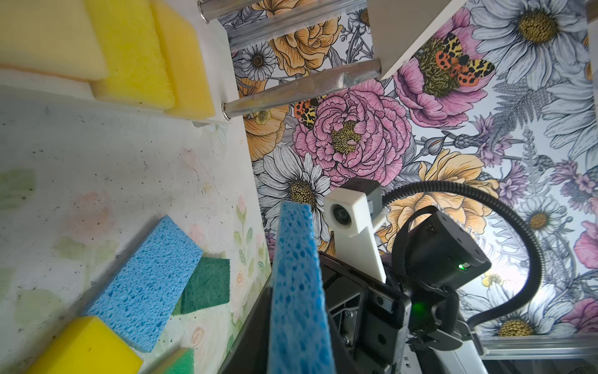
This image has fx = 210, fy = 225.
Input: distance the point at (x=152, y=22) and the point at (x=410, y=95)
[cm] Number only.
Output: 65.2
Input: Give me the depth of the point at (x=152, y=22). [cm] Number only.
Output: 21.6
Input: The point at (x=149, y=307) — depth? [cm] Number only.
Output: 22.8
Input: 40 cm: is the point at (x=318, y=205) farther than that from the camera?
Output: Yes
